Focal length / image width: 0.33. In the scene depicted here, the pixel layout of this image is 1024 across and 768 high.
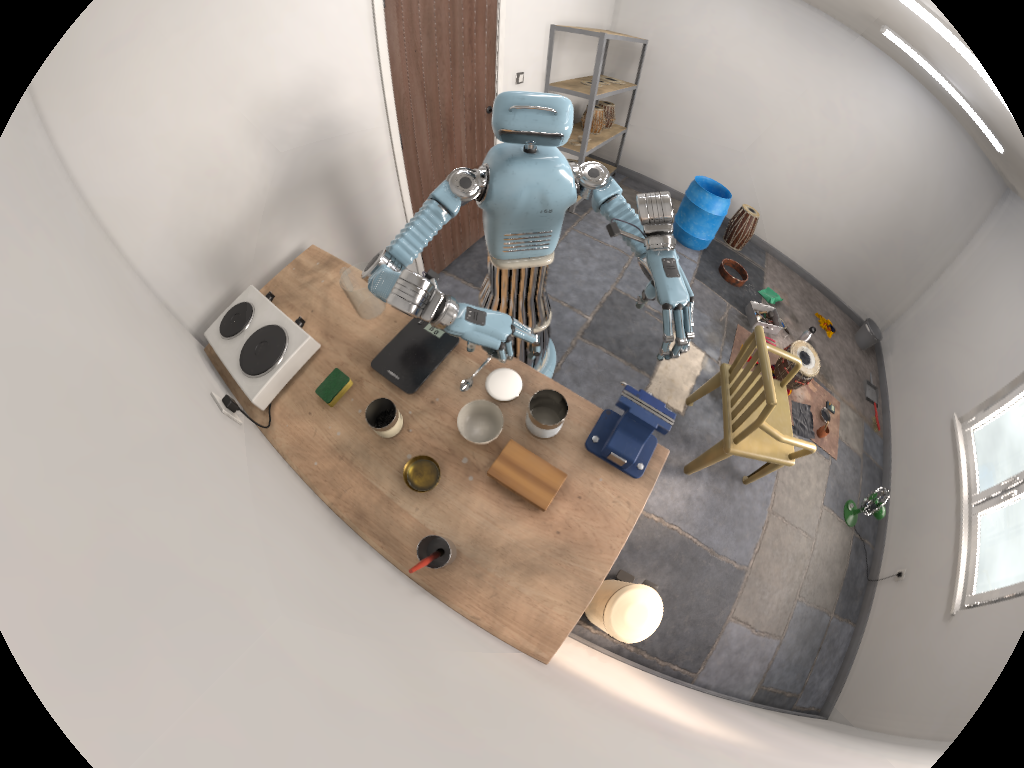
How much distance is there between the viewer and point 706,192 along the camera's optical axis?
2.11 meters

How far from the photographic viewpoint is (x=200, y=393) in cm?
53.8

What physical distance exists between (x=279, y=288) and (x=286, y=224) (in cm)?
28.7

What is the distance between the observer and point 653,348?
206.1cm

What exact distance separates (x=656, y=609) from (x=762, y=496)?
3.717ft

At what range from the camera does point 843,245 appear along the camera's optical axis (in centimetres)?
206.2

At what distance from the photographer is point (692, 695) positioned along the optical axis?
0.86m

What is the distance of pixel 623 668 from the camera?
986 millimetres

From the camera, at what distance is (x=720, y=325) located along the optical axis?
2.20 metres

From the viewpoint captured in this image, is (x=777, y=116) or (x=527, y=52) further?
(x=777, y=116)

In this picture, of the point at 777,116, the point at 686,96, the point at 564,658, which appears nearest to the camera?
the point at 564,658

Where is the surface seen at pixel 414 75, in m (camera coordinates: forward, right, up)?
(1.074, -0.447, 1.415)

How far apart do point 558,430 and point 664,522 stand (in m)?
1.18

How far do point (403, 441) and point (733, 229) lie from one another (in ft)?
10.96

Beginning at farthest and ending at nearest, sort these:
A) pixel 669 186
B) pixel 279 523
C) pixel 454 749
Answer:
pixel 669 186 → pixel 279 523 → pixel 454 749

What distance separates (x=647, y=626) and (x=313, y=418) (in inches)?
53.45

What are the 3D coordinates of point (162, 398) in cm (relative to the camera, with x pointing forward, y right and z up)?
(32.8, -53.5, -2.2)

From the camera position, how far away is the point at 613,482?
2.590 ft

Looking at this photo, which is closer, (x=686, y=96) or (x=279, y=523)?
(x=279, y=523)

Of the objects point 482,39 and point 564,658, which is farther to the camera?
point 482,39

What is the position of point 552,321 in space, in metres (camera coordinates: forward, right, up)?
(2.119, 0.254, 0.393)

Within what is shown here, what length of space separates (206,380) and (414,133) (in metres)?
1.44

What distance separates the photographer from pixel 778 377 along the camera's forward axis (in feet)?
6.11
